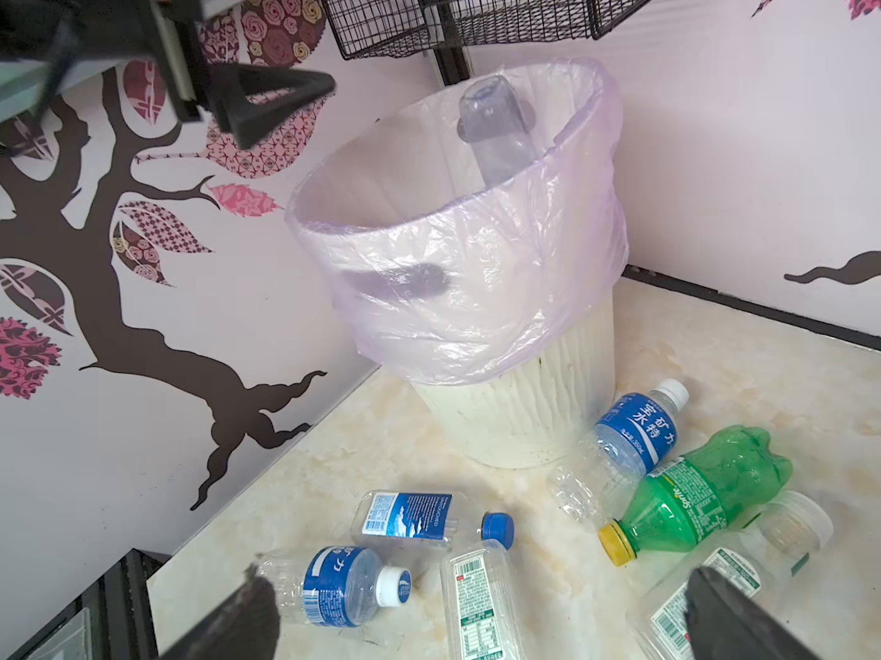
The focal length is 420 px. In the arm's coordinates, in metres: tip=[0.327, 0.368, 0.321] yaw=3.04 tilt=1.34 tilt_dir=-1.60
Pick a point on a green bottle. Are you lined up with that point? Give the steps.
Green bottle: pixel (703, 491)
Going straight down, the gripper lands: below the picture
Offset right in the picture: about 0.113 m
Offset up in the picture: about 0.143 m
Picture right, in the arm's axes = (cos(yaw), sin(yaw)) = (cos(3.04), sin(3.04)) = (-0.995, 0.101)
Picture up, in the arm's axes = (-sin(yaw), cos(yaw)) = (-0.101, -0.995)
Move = offset right * picture right + offset up * picture up = 0.113 * (-0.995, 0.101) + 0.143 * (-0.101, -0.995) = (-0.127, -0.131) m
New position = tip + move = (0.327, 0.368) + (-0.127, -0.131) = (0.200, 0.237) m
Distance to move = sqrt((-0.127)^2 + (-0.131)^2) = 0.182 m
Lined up (within 0.02 m)? 0.182 >= 0.02, so no
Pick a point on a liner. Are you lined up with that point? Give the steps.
Liner: pixel (468, 308)
Going straight down, the gripper lands: below the picture
Offset right in the picture: about -0.019 m
Offset up in the picture: about 0.181 m
Picture right, in the arm's axes = (cos(yaw), sin(yaw)) = (cos(3.04), sin(3.04)) = (-0.995, 0.101)
Picture up, in the arm's axes = (-sin(yaw), cos(yaw)) = (-0.101, -0.995)
Move = offset right * picture right + offset up * picture up = -0.019 * (-0.995, 0.101) + 0.181 * (-0.101, -0.995) = (0.001, -0.182) m
New position = tip + move = (0.327, 0.368) + (0.001, -0.182) = (0.328, 0.186) m
Distance to move = sqrt(0.001^2 + (-0.182)^2) = 0.182 m
Lined up (within 0.02 m)? 0.182 >= 0.02, so no
